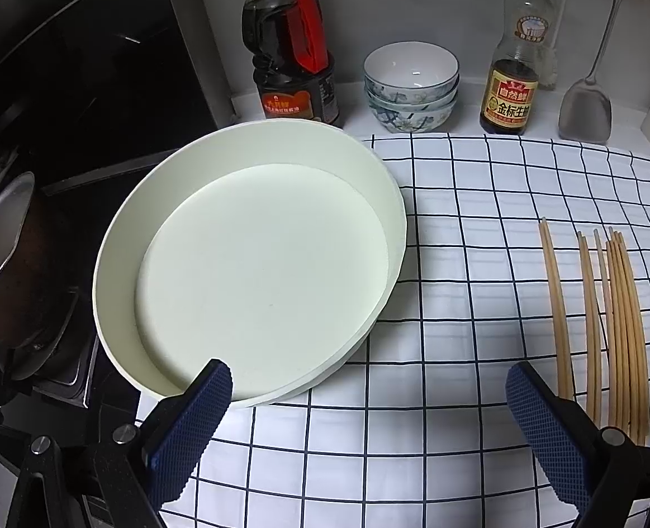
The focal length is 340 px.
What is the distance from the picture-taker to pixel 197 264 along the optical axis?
1.088ft

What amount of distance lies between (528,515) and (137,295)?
1.371 feet

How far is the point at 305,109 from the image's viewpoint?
1.258 ft

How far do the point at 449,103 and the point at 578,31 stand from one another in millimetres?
252

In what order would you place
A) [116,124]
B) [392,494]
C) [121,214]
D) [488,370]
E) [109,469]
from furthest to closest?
[116,124] → [121,214] → [488,370] → [392,494] → [109,469]

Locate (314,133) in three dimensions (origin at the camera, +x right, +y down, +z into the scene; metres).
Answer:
(-0.013, -0.135, 0.338)

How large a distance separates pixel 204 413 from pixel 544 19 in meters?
0.439

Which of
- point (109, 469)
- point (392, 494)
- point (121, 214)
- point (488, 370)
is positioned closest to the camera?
point (109, 469)

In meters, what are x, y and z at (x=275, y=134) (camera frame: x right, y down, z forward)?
(-0.056, -0.141, 0.355)

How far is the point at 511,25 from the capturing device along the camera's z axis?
10.91 inches

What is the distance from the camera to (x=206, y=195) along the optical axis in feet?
1.241

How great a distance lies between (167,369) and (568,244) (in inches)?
16.67

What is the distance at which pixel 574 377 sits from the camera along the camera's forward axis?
9.35 inches

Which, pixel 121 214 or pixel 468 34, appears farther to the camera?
pixel 468 34

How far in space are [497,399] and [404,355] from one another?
0.293 ft

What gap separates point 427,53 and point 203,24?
30.0cm

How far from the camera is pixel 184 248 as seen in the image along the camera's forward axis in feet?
1.131

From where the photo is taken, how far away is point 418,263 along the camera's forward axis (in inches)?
12.63

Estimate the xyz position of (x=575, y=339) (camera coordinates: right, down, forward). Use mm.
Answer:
(233, 72, 255)

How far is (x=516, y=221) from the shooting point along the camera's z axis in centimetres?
33.0

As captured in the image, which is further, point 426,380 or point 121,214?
point 121,214

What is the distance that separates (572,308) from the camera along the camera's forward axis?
27.1 centimetres

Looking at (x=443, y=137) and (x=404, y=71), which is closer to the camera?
(x=404, y=71)
